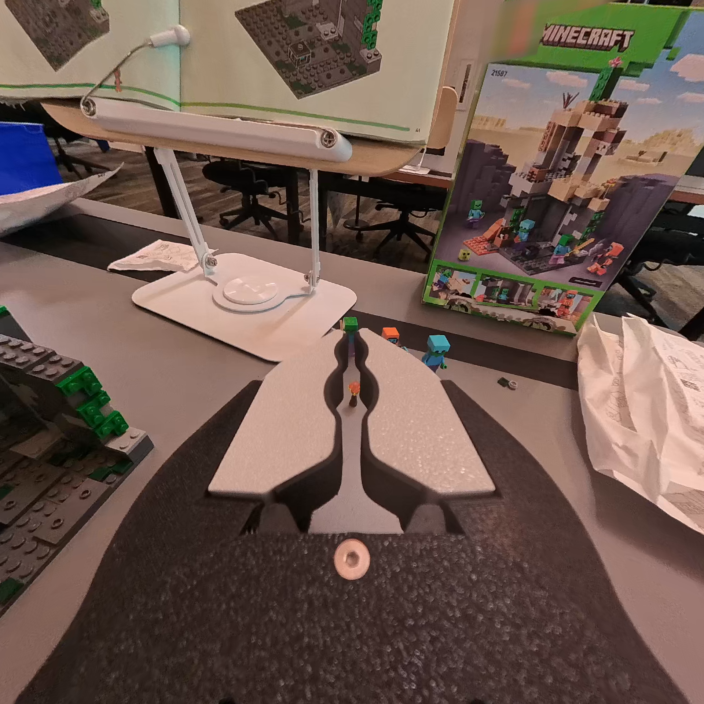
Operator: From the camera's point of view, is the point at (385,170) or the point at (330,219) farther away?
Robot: The point at (330,219)
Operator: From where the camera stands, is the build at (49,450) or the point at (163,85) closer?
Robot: The build at (49,450)
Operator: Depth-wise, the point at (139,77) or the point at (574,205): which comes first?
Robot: The point at (139,77)
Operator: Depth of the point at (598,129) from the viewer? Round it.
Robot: 26 centimeters
